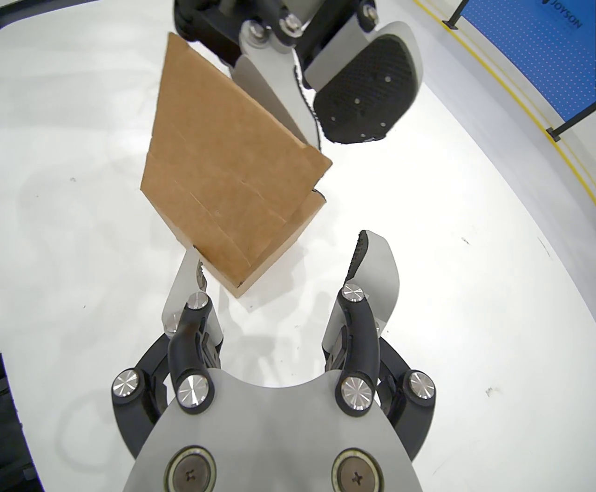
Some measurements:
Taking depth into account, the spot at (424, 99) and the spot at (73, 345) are 20.5 inches apart.
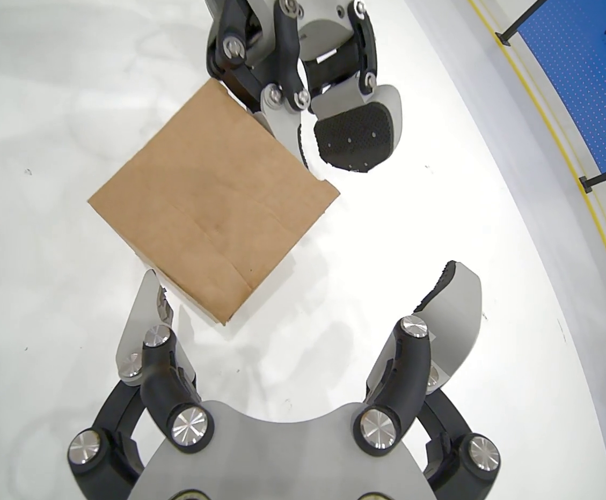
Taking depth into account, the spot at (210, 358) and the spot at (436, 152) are 13.2 inches apart.
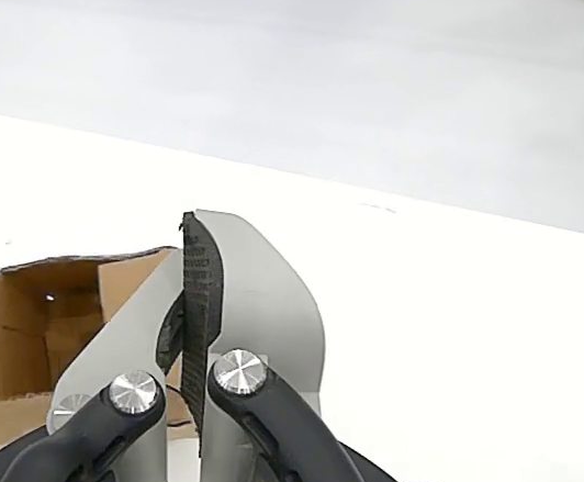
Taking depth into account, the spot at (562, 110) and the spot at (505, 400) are 62.8 inches apart.
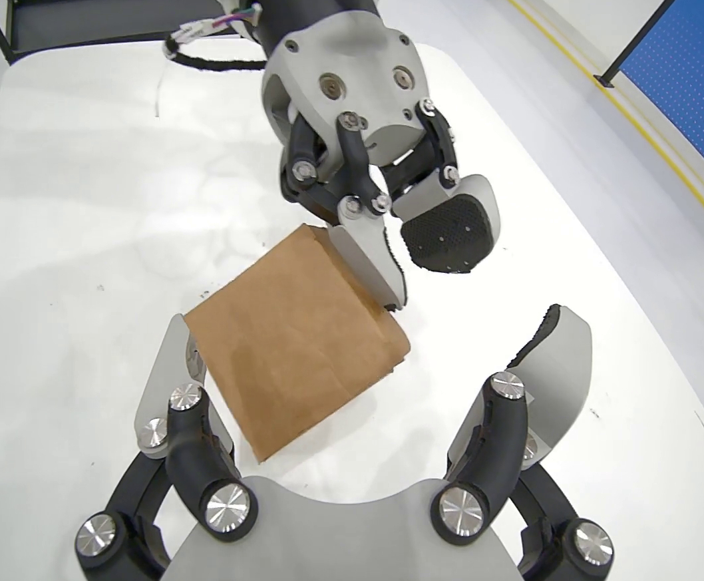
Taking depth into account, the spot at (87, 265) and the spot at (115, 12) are 44.6 inches apart.
